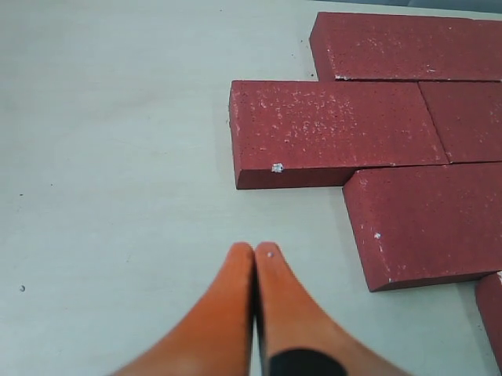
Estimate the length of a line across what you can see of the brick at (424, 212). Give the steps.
Actual size: about 12.4 cm
Edges: (422, 167), (429, 284)
Size in the image = sqrt((429 - 422)^2 + (284 - 167)^2) = 117 px
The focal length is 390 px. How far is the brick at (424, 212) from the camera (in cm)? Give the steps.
Depth = focal length * actual size / size in the image = 390 * 12.4 / 117 = 41.3 cm
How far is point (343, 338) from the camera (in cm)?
6.8
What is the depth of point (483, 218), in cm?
40.7
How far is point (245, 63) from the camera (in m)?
0.532
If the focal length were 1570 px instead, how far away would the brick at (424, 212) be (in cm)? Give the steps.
Depth = focal length * actual size / size in the image = 1570 * 12.4 / 117 = 166.4 cm
